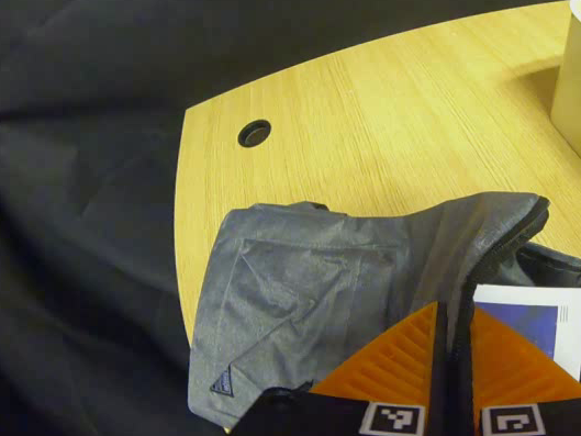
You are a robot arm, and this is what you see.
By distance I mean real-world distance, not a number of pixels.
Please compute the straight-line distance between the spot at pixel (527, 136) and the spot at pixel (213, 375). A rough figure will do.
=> 49 centimetres.
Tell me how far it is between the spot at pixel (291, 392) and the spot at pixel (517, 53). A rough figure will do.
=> 60 centimetres.
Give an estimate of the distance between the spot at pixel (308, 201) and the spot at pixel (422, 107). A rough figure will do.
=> 22 centimetres.
